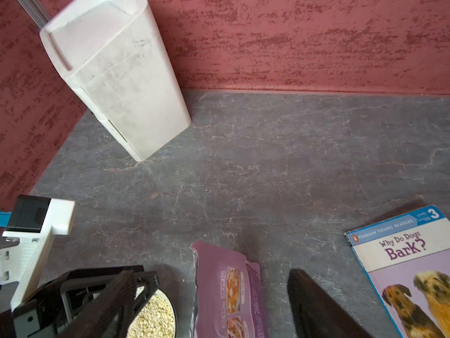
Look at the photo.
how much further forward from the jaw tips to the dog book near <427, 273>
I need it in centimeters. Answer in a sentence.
Moving straight along its axis, the tool tip reaches the level of the dog book near <427, 273> after 14.6 cm.
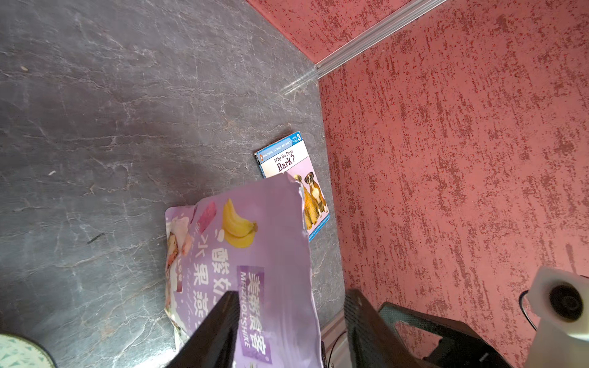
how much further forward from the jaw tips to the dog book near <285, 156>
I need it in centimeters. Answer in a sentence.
Moving straight along its axis, the tool tip reaches the level of the dog book near <285, 156> after 37.7 cm.
